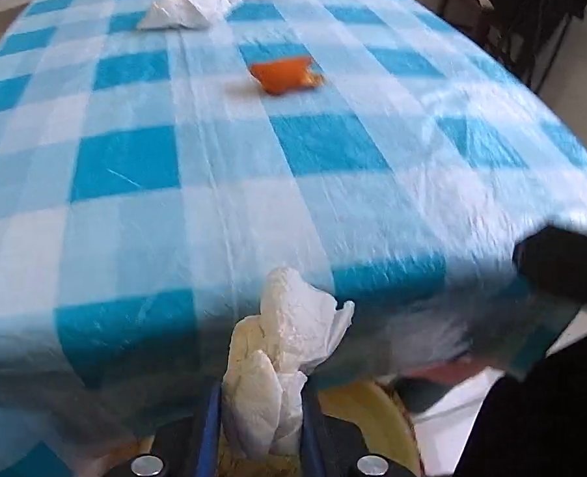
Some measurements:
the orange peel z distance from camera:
24.0 cm
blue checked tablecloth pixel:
column 191, row 178
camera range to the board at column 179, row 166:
no board in view
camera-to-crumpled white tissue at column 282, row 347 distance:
11.4 cm
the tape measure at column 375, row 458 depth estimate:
no tape measure in this image
